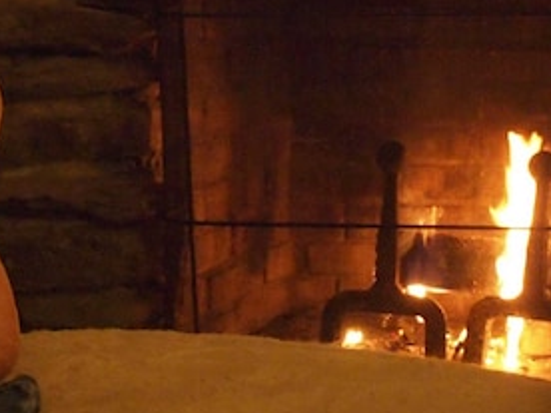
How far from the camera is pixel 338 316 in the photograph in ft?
5.80

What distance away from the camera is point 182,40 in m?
1.77

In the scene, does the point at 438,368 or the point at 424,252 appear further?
the point at 424,252

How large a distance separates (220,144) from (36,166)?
30cm

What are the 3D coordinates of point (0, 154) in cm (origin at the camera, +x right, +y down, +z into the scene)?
(-36, -7, 168)

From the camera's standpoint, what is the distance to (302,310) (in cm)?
196

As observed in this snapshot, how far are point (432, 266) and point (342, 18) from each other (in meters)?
0.40

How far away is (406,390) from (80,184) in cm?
91

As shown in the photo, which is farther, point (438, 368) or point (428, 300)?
point (428, 300)

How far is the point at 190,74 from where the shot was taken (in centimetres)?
180

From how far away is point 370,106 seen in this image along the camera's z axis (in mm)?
1860

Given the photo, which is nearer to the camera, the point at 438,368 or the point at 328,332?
the point at 438,368

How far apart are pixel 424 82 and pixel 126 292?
1.75 ft

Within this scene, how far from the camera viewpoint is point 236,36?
186 centimetres

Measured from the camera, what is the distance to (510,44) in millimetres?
1821

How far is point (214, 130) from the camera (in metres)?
1.86

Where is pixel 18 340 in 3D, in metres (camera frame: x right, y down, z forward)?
(-0.19, 0.10, 0.94)

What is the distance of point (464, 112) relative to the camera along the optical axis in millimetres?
1845

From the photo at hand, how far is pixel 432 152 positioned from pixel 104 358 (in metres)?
1.00

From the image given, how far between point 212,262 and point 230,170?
141 mm

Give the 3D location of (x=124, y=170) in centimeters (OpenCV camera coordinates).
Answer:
(-20, -5, 170)
